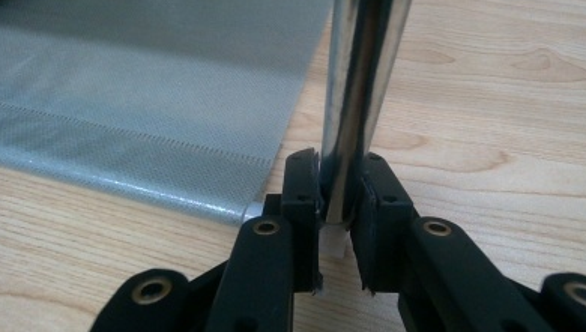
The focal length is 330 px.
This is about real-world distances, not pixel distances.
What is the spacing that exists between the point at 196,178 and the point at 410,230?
3.49 inches

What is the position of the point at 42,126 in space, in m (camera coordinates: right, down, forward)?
(-0.112, -0.018, 0.147)

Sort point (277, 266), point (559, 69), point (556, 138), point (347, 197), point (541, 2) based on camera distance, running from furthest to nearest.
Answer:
point (541, 2), point (559, 69), point (556, 138), point (347, 197), point (277, 266)

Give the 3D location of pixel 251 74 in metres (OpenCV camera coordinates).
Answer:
(-0.021, -0.046, 0.163)

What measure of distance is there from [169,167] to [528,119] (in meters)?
0.16

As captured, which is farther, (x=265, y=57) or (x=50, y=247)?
(x=265, y=57)

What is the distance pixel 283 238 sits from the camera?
6.9 centimetres

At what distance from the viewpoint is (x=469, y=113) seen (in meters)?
0.15

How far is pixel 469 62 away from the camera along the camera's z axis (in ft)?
0.55

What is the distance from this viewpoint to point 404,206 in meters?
0.07

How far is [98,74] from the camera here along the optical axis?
167mm

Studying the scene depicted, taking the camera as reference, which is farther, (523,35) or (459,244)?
(523,35)

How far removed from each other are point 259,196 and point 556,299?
9.3cm

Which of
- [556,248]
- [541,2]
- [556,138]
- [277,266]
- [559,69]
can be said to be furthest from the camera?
[541,2]

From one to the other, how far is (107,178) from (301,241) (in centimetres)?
9.4

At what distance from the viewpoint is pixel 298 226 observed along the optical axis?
76 mm

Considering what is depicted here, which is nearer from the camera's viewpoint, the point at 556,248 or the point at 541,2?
the point at 556,248

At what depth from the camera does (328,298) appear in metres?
0.11

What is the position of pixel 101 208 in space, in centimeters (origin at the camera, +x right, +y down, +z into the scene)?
(-7.4, 1.6, 12.7)

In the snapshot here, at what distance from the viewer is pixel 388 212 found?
0.07 m

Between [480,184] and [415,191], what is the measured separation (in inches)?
1.05

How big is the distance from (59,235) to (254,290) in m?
0.10

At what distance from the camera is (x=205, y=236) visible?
0.392ft
